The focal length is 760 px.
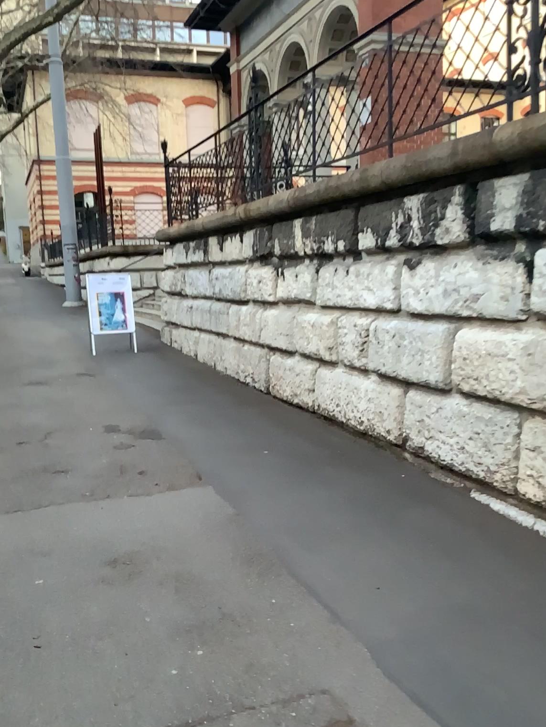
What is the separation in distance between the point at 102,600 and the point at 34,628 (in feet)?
1.06

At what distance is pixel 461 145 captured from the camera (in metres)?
4.36

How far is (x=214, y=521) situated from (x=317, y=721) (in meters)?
1.86

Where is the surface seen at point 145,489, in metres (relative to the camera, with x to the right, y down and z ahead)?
(-0.78, 0.77, 4.66)

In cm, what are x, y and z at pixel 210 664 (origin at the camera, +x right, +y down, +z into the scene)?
(-22, 106, 267)

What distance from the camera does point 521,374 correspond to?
3.99m

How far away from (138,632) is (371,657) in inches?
35.0

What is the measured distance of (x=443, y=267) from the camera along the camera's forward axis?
185 inches

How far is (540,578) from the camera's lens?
3.30 meters

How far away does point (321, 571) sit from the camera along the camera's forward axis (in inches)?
135

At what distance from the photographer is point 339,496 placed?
176 inches

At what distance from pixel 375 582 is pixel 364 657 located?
0.63m

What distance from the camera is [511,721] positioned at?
90.1 inches

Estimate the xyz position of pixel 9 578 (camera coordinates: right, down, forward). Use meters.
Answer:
(-1.18, 0.96, 3.39)

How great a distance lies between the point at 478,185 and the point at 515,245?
1.63 ft

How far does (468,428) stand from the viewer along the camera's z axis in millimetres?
4428

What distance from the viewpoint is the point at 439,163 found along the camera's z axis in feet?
15.1

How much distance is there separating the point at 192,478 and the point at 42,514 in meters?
1.02
